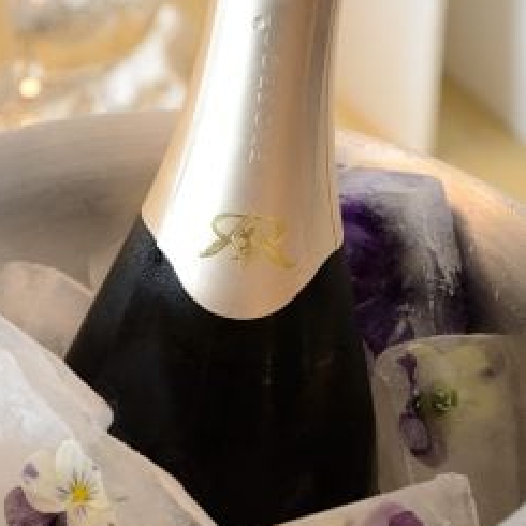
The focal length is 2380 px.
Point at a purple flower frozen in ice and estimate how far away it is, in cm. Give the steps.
Position in the image: (402, 256)
Edge pixels: (381, 170), (419, 335)
Size in pixels = √((419 − 381)² + (335 − 170)²) = 169 px
True size ≈ 5.2 cm
Distance = focal length × true size ÷ size in pixels = 2380 × 5.2 ÷ 169 = 73.2 cm
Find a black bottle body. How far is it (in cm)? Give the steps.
Position in the image: (235, 396)
Edge pixels: (97, 297), (368, 490)
Size in pixels = √((368 − 97)² + (490 − 297)²) = 333 px
True size ≈ 10.0 cm
Distance = focal length × true size ÷ size in pixels = 2380 × 10.0 ÷ 333 = 71.5 cm
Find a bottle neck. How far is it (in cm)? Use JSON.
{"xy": [258, 129], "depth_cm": 66.6}
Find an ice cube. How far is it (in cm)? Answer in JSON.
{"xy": [13, 441], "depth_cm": 63.8}
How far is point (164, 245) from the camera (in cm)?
70.4
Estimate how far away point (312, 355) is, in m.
0.71
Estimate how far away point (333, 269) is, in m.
0.71
